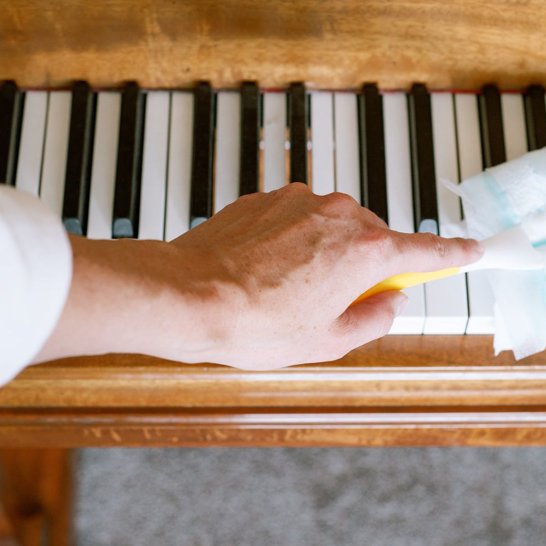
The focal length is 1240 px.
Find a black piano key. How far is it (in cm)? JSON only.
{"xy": [130, 162], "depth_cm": 74.0}
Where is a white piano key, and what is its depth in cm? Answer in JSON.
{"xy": [450, 225], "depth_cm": 75.1}
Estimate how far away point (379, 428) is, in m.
0.795
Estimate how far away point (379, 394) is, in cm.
76.6
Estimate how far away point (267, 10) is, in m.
0.714
